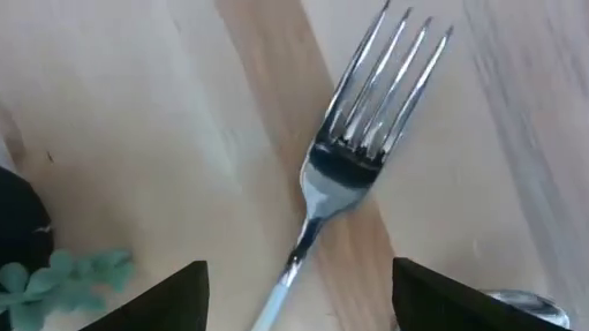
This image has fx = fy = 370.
Which image direction, right or left, takes a centred tool toward the spoon located at (526,300)?
[a] left
[b] right
Answer: [b]
Nudging the spoon located at (526,300) so it sits further from the image's vertical centre line means moving it which way, left or right?
[a] left
[b] right
Answer: [b]
